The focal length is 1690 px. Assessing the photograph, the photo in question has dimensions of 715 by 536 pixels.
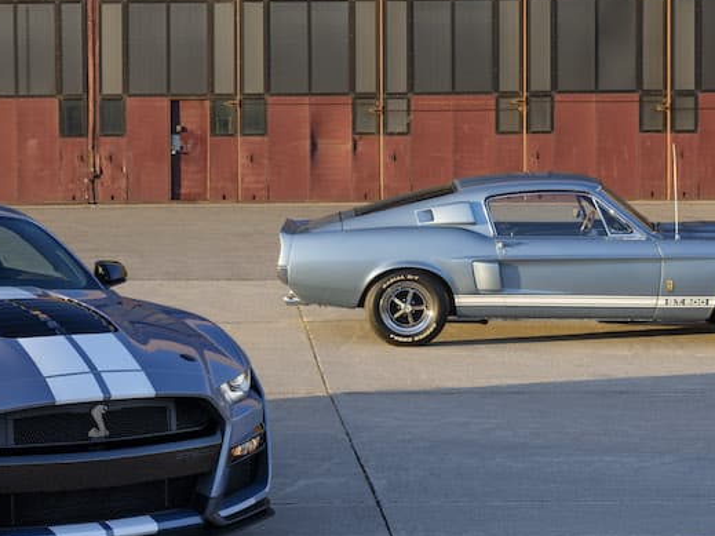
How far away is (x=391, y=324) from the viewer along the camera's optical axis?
44.7 ft

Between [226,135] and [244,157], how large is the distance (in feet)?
2.29

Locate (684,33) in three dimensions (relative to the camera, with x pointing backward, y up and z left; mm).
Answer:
(-41295, 5633, -7836)

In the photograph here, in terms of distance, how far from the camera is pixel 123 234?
95.6 feet

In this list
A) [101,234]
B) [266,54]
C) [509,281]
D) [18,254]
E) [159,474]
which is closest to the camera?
[159,474]

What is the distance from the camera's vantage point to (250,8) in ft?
135

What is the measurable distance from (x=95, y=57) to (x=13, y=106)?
236cm

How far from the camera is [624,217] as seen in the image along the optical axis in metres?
13.6

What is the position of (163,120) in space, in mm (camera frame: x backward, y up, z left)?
(-41183, 3611, 4751)

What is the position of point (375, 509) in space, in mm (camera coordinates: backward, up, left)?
(-7568, -1078, -80)

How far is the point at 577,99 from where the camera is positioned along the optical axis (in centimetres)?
4140

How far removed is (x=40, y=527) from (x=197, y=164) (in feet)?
118

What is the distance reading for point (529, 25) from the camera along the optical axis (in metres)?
41.2

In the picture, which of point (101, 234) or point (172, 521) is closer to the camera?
point (172, 521)

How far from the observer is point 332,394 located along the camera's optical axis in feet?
36.2

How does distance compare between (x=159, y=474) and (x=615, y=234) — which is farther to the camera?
(x=615, y=234)

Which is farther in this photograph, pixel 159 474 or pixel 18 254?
pixel 18 254

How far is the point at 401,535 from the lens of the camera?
708 centimetres

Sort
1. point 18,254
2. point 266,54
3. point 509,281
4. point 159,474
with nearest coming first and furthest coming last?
point 159,474 → point 18,254 → point 509,281 → point 266,54

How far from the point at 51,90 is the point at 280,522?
114 feet

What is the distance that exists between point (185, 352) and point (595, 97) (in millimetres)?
35690

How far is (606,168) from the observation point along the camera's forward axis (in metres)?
41.7

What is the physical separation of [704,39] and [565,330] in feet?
91.3
